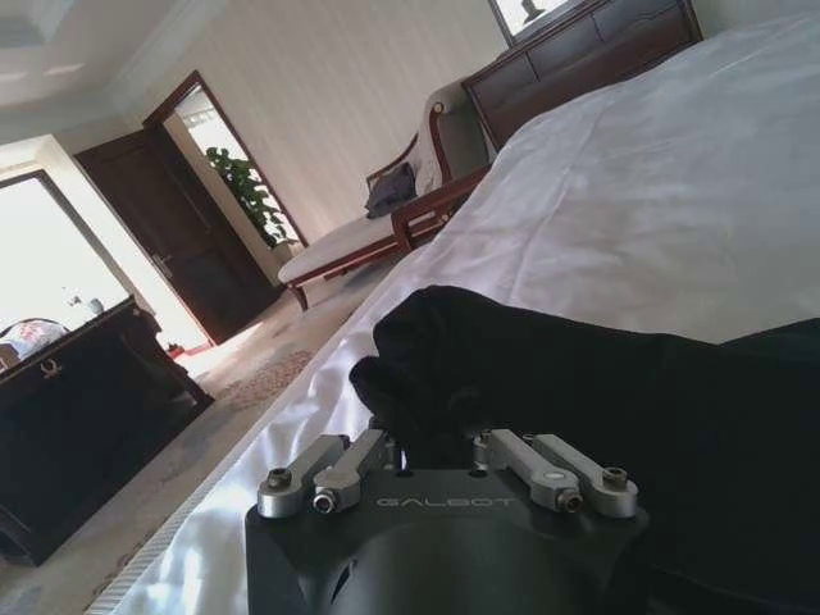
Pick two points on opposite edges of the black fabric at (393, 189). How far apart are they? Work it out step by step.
Physical span ≈ 39.6 cm
Edges: (366, 207), (414, 177)
Span in pixels = √((414 − 366)² + (207 − 177)²) = 57 px
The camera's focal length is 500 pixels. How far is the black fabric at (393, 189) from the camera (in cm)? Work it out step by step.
Distance = focal length × physical span ÷ span in pixels = 500 × 39.6 ÷ 57 = 347.4 cm
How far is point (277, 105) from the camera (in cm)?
398.1
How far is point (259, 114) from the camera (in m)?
4.08
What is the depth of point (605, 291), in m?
0.41
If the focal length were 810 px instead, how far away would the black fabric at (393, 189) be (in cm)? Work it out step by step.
Distance = focal length × physical span ÷ span in pixels = 810 × 39.6 ÷ 57 = 562.7 cm
